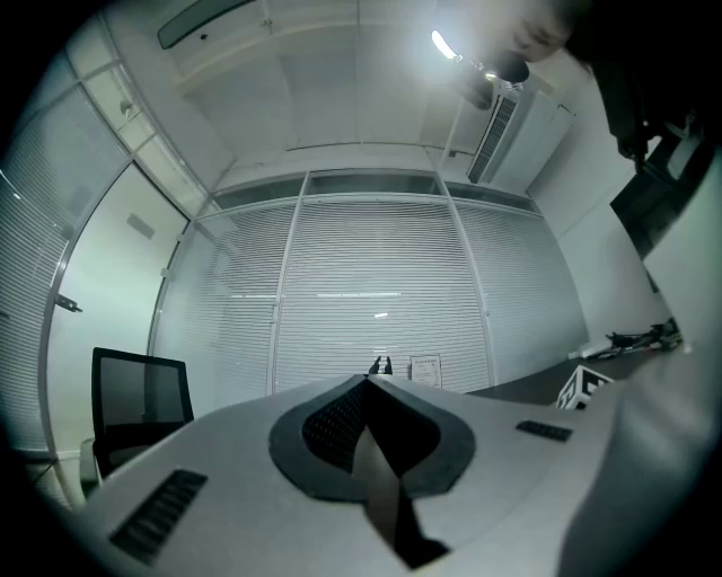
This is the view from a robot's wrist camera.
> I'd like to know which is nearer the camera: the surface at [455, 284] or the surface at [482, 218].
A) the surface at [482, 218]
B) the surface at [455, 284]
B) the surface at [455, 284]
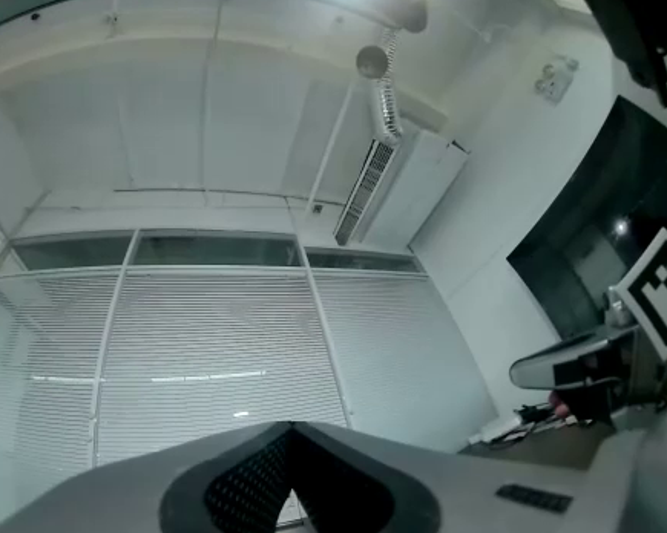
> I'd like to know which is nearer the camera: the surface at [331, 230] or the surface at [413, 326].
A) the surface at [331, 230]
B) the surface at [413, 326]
B) the surface at [413, 326]
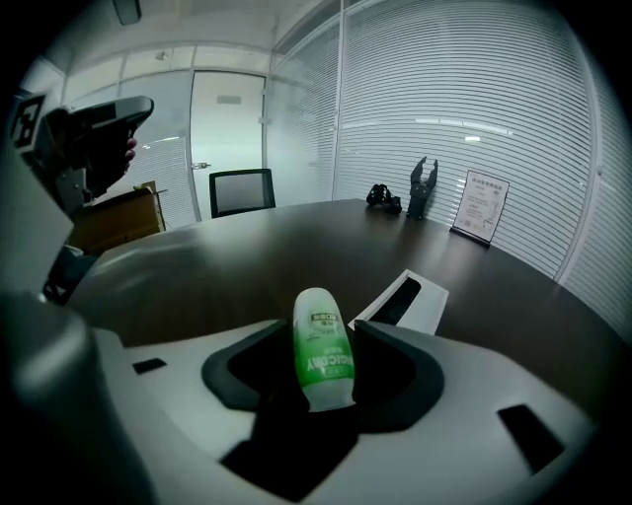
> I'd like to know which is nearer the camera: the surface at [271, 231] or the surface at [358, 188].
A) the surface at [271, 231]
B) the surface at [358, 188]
A) the surface at [271, 231]
